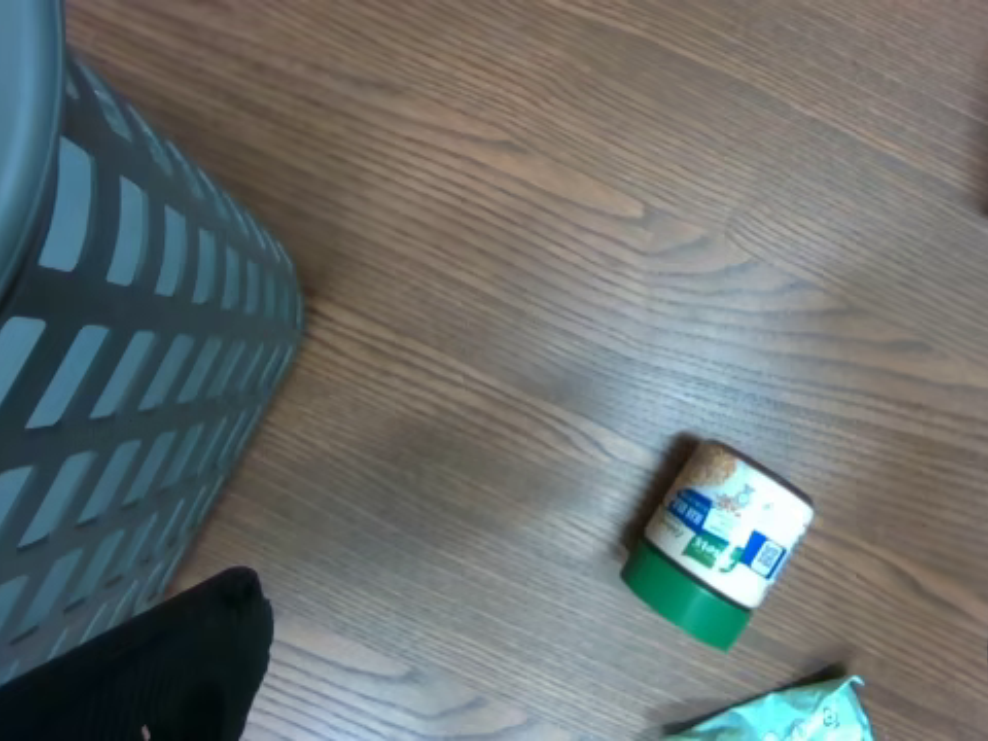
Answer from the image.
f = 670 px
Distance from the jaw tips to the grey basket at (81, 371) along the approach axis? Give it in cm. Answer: 6.5 cm
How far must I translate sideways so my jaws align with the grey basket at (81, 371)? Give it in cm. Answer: left: 11.7 cm
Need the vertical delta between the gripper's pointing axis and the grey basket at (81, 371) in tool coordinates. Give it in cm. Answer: up: 0.6 cm
